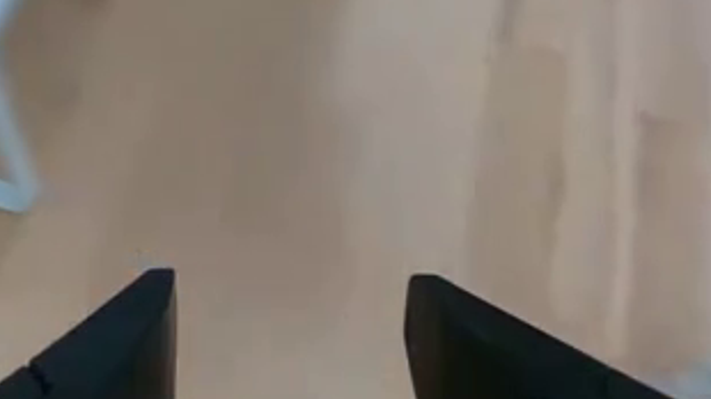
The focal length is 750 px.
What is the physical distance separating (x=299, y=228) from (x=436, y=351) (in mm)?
313

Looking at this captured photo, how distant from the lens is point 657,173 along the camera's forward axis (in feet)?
1.547

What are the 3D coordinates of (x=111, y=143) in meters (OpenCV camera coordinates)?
(-0.137, -0.032, 0.401)

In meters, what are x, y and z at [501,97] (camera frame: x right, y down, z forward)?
(0.085, -0.062, 0.469)

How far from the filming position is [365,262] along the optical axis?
0.409m

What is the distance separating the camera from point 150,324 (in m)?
0.082

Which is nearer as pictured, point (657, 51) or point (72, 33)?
point (72, 33)

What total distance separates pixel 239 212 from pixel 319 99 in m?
0.087

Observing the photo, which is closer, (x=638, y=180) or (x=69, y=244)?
(x=69, y=244)

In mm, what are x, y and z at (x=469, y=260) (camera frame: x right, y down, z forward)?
(60, 33, 423)

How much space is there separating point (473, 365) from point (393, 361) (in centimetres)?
31.1

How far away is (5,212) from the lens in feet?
1.224

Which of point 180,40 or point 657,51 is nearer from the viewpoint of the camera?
point 180,40

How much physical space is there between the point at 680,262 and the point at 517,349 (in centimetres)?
40.2

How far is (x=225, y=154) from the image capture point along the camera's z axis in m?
0.414

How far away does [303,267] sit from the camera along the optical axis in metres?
0.400

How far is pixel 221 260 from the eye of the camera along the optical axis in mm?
390

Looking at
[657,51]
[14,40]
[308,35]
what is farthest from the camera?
[657,51]

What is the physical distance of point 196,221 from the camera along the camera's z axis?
0.395 metres

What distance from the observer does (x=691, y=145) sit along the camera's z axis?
0.485 meters

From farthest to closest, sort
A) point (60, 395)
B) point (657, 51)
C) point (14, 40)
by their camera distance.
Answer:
point (657, 51) → point (14, 40) → point (60, 395)

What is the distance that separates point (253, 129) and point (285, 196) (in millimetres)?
44

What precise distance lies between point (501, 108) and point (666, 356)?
162 mm
